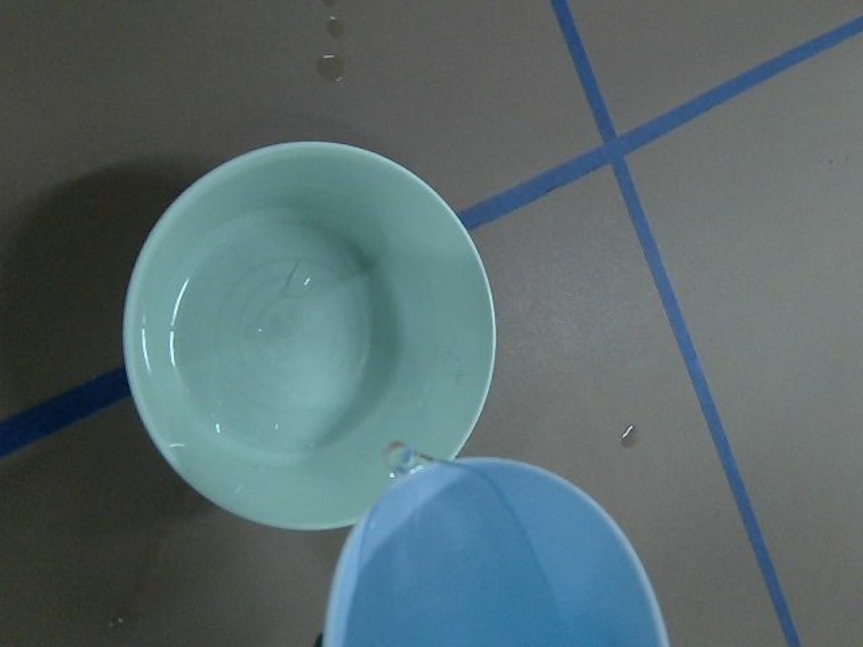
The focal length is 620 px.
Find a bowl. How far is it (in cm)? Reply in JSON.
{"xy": [310, 316], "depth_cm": 23.2}
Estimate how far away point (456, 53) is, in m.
0.272
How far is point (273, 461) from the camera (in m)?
0.220
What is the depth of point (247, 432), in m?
0.218
